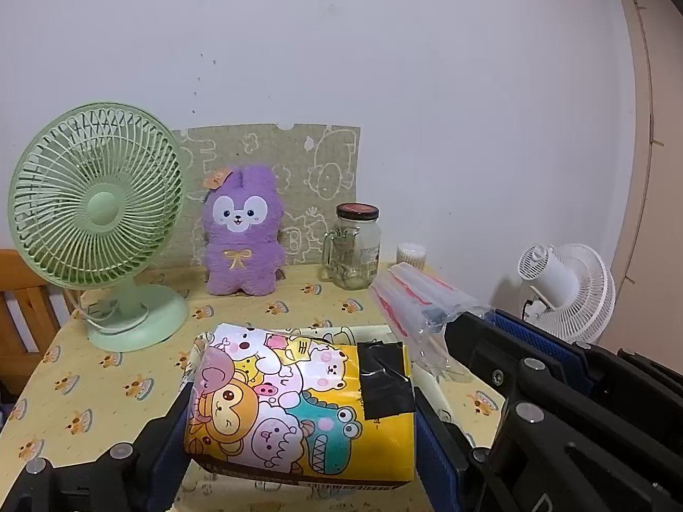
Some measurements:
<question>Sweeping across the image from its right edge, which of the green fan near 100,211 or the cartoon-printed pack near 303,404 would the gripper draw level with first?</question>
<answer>the cartoon-printed pack</answer>
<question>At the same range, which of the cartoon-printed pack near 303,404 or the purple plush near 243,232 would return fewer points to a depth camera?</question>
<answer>the cartoon-printed pack</answer>
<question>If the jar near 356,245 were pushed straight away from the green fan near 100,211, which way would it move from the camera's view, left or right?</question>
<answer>right</answer>
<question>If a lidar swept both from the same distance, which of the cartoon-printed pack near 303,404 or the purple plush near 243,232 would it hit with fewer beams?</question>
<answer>the cartoon-printed pack</answer>
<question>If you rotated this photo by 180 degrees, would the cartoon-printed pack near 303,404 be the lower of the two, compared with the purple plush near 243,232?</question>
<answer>no</answer>
